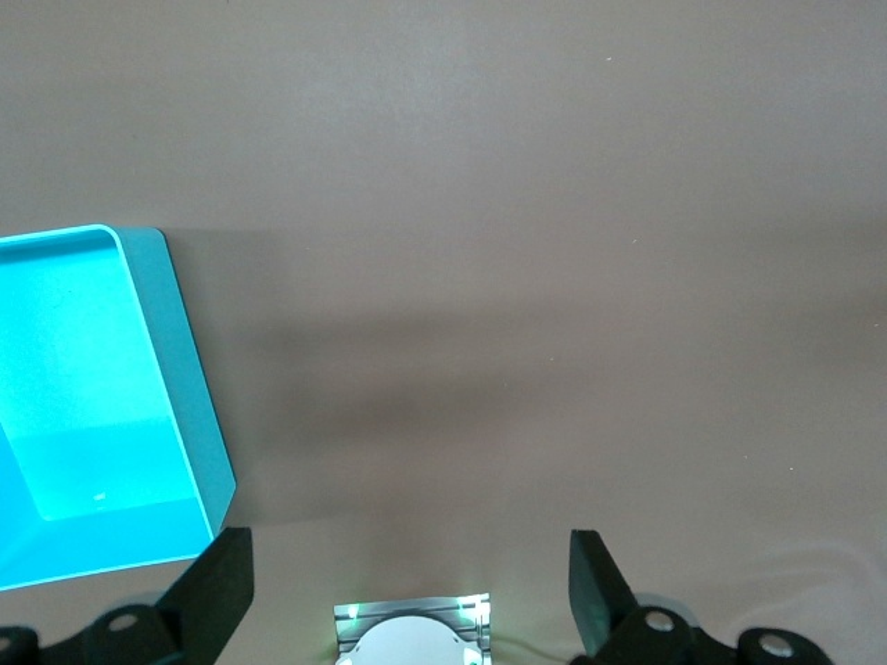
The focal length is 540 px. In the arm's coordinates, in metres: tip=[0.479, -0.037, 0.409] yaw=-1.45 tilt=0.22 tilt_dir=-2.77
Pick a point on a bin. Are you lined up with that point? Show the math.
Bin: pixel (187, 374)
Spot straight below the gripper: (414, 278)
Error right in the picture ≈ -0.227 m
Error up in the picture ≈ -0.079 m
Picture right, in the arm's axes = (cos(yaw), sin(yaw)) = (cos(-1.45), sin(-1.45)) = (0.121, -0.993)
Picture up, in the arm's axes = (-sin(yaw), cos(yaw)) = (0.993, 0.121)
Move = error right × picture right + error up × picture up = -0.227 × (0.121, -0.993) + (-0.079) × (0.993, 0.121) = (-0.106, 0.216) m
New position = tip + move = (0.479, -0.037) + (-0.106, 0.216) = (0.373, 0.179) m
Distance to move = √((-0.106)² + 0.216²) = 0.241 m
Lined up (within 0.02 m)? 0.241 ≥ 0.02, so no
